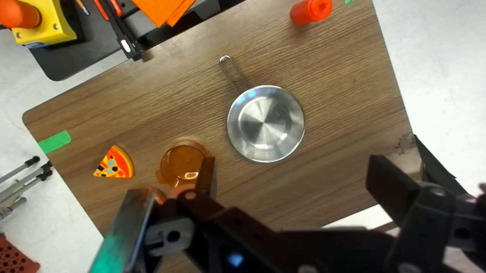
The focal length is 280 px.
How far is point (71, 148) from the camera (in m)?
0.51
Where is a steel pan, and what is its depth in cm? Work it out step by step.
Pixel: (265, 123)
Edges: (229, 110), (299, 103)
Span in the image = √((299 − 229)² + (110 − 103)²) = 70 px
True span ≈ 12.1 cm
Distance from the camera = focal length × true span / span in the image = 280 × 12.1 / 70 = 48.4 cm
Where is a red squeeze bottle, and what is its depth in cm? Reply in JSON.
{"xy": [310, 11], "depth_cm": 37.3}
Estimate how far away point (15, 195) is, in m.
1.09
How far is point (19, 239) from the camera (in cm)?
133.3
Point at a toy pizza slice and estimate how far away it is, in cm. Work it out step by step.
Pixel: (116, 163)
Edges: (113, 177), (114, 145)
Span in the image = √((114 − 113)² + (177 − 145)²) = 32 px
True span ≈ 5.9 cm
Distance from the camera = focal length × true span / span in the image = 280 × 5.9 / 32 = 51.6 cm
